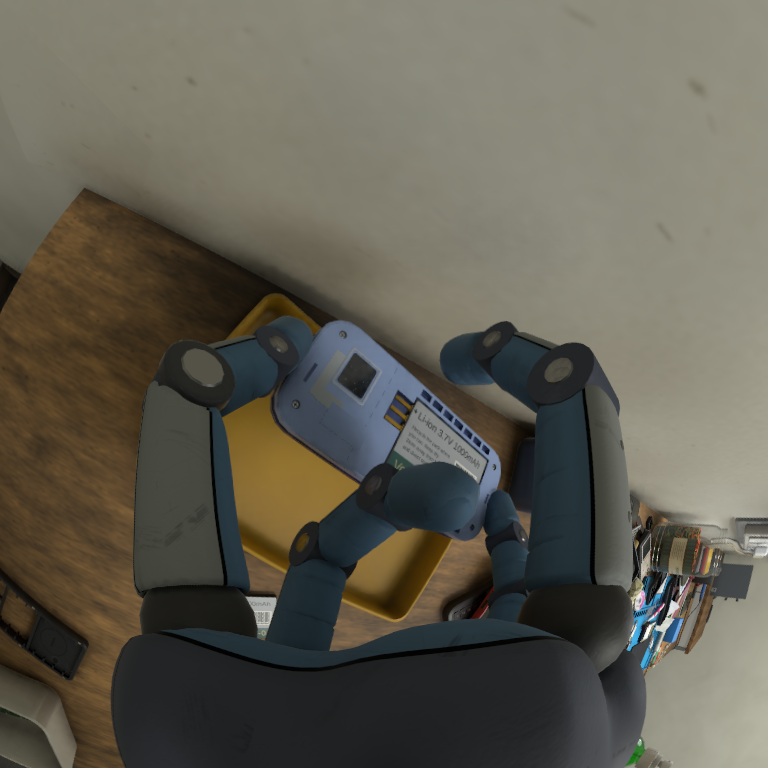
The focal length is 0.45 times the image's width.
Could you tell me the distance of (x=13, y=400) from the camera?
0.393 feet

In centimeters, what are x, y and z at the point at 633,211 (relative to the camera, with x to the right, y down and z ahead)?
(8.0, -5.5, 7.9)

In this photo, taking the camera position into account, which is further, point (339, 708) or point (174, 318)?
point (174, 318)

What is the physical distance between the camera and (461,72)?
0.062 m

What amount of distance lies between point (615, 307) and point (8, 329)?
339 mm

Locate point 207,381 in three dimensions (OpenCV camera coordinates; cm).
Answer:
(-3.7, -0.1, 6.4)

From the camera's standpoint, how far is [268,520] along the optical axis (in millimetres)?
190

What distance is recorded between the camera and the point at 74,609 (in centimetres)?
11.8

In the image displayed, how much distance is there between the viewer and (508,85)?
6.1 cm

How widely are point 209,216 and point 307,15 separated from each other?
13.1 cm

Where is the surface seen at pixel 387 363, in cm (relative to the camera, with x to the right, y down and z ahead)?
(0.1, -0.8, 13.7)

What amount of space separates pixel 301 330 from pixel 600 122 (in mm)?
114

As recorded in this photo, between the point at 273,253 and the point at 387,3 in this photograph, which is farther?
the point at 273,253

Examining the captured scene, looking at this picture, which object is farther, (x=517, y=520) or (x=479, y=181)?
(x=517, y=520)

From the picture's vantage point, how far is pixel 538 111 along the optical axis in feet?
0.214

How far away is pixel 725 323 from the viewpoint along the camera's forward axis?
0.304ft

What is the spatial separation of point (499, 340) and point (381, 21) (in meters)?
0.098

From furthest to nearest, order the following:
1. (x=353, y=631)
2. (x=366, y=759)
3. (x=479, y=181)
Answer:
(x=353, y=631)
(x=479, y=181)
(x=366, y=759)

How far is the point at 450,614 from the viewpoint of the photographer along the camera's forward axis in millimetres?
233

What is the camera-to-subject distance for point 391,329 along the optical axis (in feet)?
0.723

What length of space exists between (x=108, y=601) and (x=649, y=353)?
0.341 meters

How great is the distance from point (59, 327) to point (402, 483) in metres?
0.220

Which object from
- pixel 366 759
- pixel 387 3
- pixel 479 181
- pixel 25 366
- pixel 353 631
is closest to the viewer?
pixel 366 759
